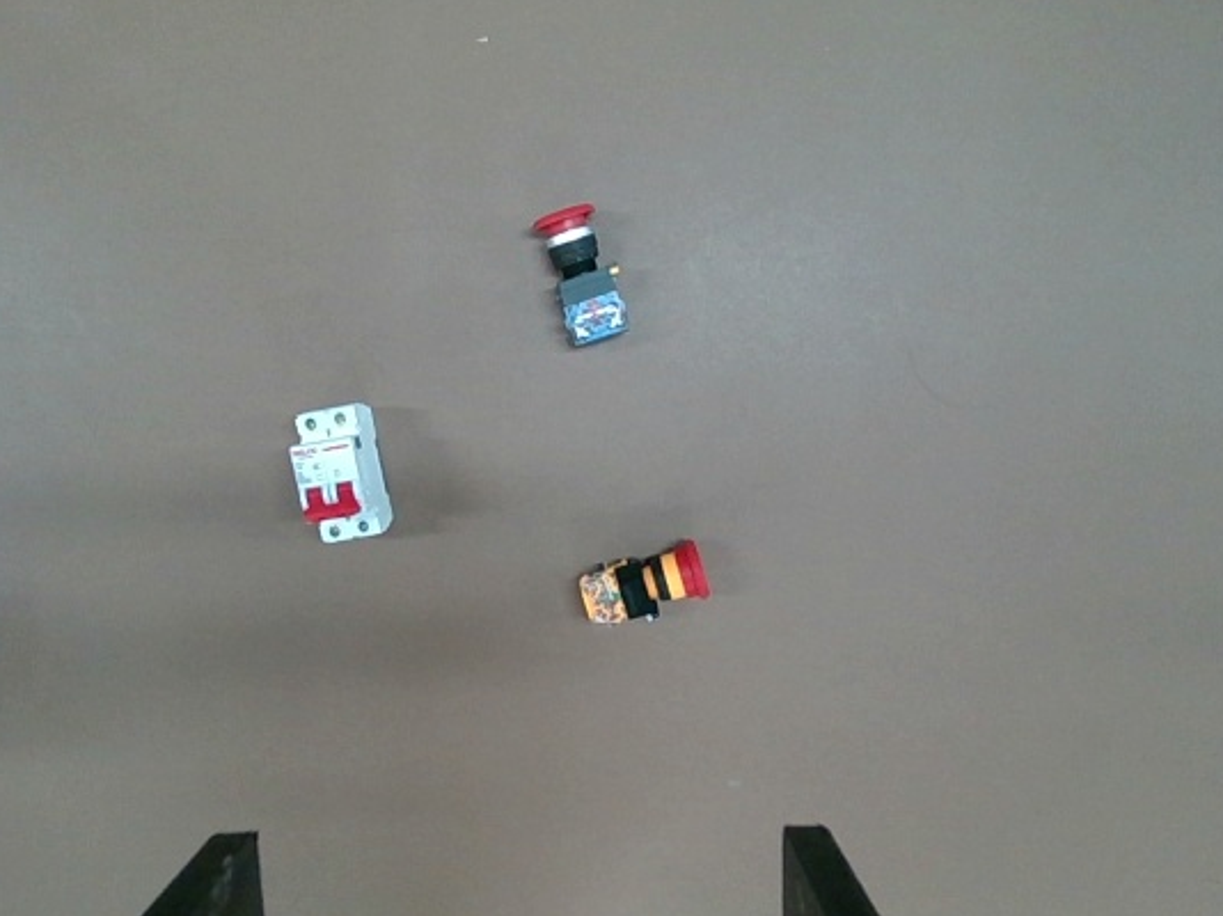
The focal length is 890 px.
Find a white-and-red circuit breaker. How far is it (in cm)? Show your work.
Position in the image: (337, 461)
Edge pixels: (326, 409), (352, 539)
Apparent size = √((352 − 326)² + (539 − 409)²) = 133 px
Real size ≈ 7.7 cm
Distance from the camera = focal length × real size ÷ apparent size = 890 × 7.7 ÷ 133 = 51.5 cm
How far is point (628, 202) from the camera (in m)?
0.534
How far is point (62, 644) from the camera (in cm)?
57.7
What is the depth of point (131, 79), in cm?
52.0
